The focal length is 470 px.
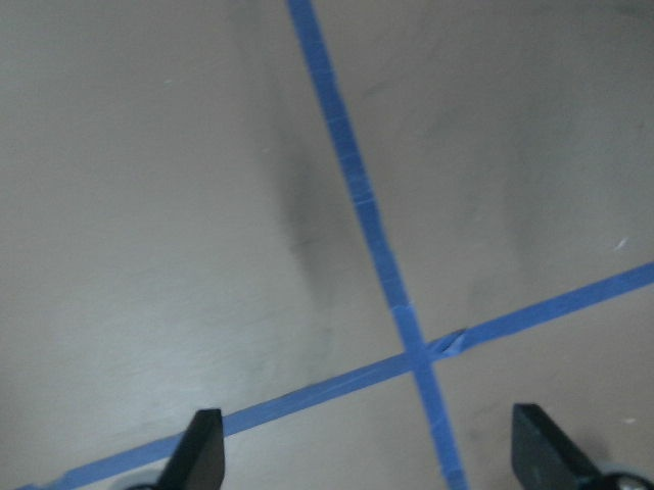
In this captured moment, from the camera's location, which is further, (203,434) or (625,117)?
(625,117)

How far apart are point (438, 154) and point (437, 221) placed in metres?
0.029

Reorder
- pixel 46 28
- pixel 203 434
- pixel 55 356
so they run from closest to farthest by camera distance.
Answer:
1. pixel 203 434
2. pixel 46 28
3. pixel 55 356

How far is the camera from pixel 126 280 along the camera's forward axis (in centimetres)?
20.8

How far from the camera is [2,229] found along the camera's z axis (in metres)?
0.202

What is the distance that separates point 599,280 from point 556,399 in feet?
0.199

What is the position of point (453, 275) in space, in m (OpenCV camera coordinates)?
(0.056, 0.013, 0.214)

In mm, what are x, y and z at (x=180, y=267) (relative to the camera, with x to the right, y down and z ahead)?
(-65, 9, 208)

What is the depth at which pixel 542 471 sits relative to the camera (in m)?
0.125

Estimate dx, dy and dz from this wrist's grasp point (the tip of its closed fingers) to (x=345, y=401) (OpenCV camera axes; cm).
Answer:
(-0.4, 1.5, 6.2)

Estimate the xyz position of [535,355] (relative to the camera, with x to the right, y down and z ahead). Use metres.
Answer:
(0.097, 0.051, 0.222)

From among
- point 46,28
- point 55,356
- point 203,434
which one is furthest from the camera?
point 55,356

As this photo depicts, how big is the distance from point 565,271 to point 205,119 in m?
0.172

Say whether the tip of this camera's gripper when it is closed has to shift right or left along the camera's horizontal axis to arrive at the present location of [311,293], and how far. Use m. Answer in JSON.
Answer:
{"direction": "left", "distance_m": 0.020}

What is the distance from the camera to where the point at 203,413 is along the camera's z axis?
0.140 metres

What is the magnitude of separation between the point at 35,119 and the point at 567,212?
23.1cm

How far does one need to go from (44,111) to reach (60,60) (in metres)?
0.022

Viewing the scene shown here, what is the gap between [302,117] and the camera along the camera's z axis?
0.199 m

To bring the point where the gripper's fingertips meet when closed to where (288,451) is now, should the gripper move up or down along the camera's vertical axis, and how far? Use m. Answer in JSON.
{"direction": "down", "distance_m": 0.040}

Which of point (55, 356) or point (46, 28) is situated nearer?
point (46, 28)

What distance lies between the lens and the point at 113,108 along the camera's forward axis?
0.196 metres

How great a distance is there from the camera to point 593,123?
0.204 m

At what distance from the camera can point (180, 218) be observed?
0.671ft

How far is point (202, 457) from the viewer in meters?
0.123

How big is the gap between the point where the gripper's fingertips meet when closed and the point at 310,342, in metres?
0.062

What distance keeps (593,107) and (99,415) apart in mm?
260
